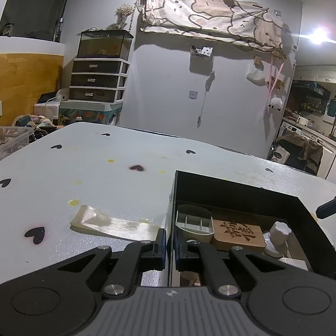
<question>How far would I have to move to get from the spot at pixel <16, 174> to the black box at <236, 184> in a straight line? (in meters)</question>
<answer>0.380 m</answer>
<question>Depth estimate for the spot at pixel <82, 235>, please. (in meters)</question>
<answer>0.202 m</answer>
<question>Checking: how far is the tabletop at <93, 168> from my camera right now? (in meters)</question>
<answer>0.355 m</answer>
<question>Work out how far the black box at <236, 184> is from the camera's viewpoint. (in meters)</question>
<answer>0.248 m</answer>
